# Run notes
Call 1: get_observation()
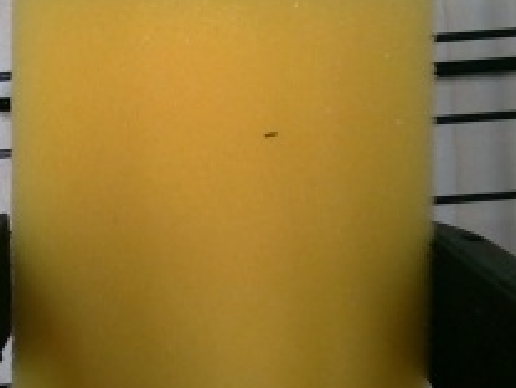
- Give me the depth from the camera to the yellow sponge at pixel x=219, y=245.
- 73 mm.
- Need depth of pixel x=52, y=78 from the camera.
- 71 mm.
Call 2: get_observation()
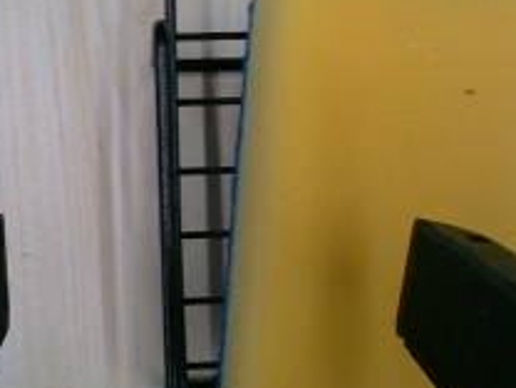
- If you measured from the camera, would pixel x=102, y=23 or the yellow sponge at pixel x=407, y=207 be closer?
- The yellow sponge at pixel x=407, y=207.
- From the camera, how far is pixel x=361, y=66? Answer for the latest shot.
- 118 mm.
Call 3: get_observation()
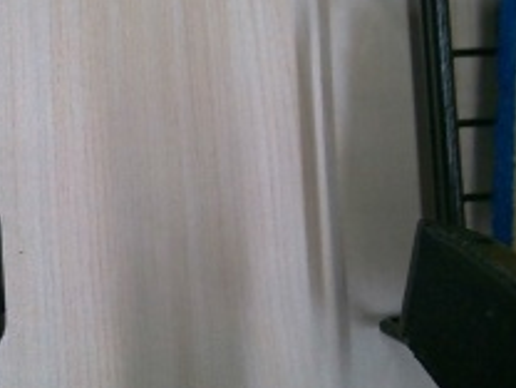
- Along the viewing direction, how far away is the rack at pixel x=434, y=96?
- 132 mm.
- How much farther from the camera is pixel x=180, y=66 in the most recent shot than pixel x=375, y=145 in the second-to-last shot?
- 41 mm.
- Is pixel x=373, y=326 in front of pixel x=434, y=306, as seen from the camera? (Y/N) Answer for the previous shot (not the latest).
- N.
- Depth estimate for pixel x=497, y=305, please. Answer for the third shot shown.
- 77 mm.
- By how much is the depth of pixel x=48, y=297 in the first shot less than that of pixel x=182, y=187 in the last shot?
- 88 mm.
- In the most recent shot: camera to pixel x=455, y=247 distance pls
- 84 mm.
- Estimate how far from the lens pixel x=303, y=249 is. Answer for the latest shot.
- 166 mm.
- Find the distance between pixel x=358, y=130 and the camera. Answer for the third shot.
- 171 mm.
